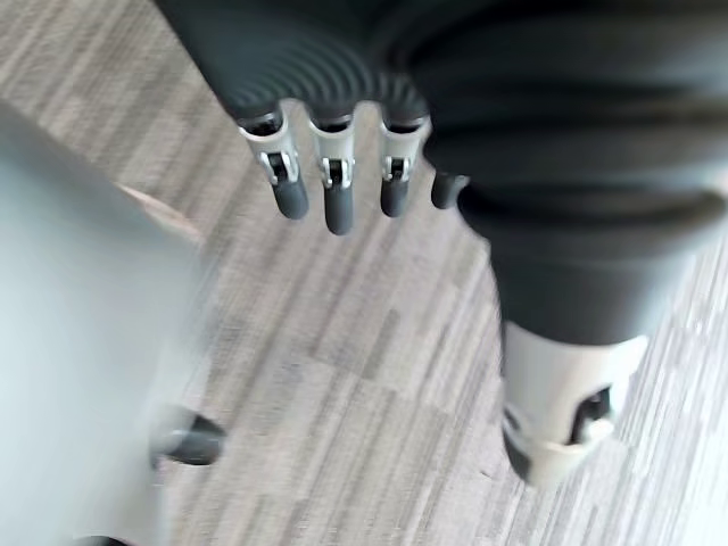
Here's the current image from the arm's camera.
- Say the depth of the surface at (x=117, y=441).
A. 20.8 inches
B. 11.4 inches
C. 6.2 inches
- C
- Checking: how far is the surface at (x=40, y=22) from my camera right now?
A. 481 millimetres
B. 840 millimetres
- A
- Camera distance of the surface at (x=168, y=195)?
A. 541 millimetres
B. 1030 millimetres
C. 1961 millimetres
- A
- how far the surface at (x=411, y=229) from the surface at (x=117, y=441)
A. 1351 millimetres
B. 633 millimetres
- B
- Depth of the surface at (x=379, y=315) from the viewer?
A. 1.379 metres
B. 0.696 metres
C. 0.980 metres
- B
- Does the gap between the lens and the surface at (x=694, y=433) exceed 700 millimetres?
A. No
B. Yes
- B
